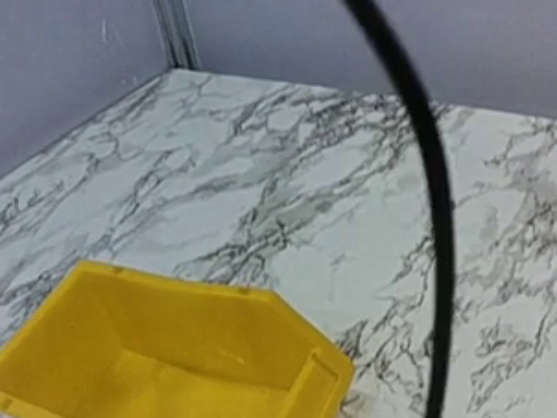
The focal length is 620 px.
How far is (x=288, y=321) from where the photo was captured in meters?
0.333

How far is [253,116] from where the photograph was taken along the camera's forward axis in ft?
2.247

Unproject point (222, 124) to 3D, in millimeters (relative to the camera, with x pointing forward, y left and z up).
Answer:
(684, 63, 93)

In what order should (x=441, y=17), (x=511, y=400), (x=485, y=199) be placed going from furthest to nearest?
(x=441, y=17), (x=485, y=199), (x=511, y=400)

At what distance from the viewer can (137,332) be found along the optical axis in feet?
1.311

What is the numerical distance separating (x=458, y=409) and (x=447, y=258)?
0.428ft

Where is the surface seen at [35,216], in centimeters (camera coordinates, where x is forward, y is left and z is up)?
(60.4, 24.7, -1.1)

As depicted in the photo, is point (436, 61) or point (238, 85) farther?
point (238, 85)

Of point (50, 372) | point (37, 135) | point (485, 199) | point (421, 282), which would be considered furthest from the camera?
point (37, 135)

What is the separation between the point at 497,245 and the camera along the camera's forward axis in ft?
1.432

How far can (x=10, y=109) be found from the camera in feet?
2.328

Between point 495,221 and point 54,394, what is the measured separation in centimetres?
33.6

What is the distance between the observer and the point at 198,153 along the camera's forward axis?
64.1 centimetres

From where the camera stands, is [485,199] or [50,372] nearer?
[50,372]

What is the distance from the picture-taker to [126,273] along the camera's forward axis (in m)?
0.372

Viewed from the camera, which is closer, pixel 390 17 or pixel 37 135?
pixel 390 17

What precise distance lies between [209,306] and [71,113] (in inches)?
20.66

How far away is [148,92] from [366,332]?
518 millimetres

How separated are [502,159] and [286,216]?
196mm

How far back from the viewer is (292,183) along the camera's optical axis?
22.08 inches

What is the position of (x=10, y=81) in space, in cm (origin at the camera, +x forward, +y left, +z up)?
(70.1, 32.9, 14.8)

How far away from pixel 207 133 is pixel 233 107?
56 millimetres

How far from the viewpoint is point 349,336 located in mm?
401
